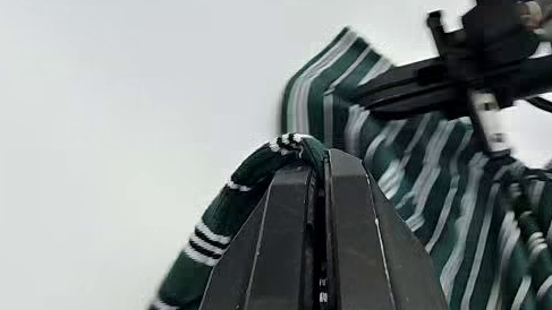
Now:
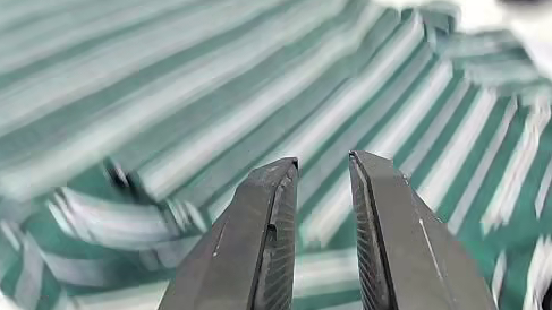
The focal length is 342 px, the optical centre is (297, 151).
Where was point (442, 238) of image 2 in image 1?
on the gripper
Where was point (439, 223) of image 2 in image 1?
on the gripper
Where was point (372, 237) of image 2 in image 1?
on the gripper
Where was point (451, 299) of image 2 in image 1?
on the gripper
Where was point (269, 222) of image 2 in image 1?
on the gripper
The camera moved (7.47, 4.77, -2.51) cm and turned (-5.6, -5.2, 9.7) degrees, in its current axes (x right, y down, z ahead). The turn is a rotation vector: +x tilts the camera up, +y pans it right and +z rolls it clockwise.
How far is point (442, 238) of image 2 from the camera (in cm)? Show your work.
Same point in image 1: it moves with the camera, so can't triangulate
Depth ≈ 6.2 cm
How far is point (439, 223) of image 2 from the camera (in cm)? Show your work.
Same point in image 1: it moves with the camera, so can't triangulate
Depth ≈ 6.5 cm
